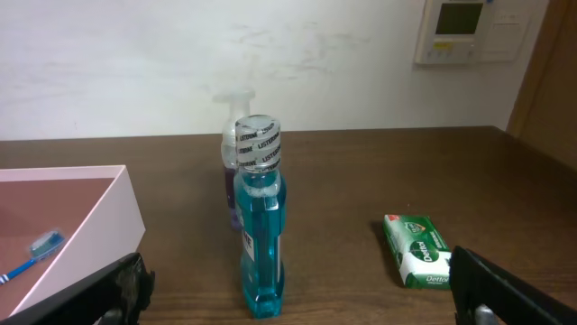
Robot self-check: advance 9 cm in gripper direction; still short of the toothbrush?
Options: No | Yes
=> Yes
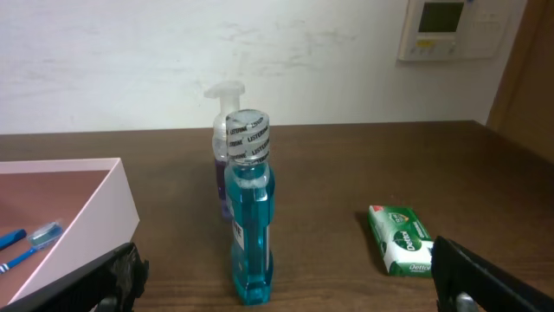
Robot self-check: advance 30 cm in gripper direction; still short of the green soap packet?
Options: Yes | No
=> No
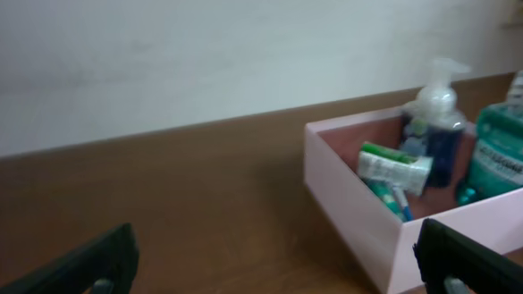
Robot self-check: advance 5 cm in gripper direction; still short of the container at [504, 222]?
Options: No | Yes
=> Yes
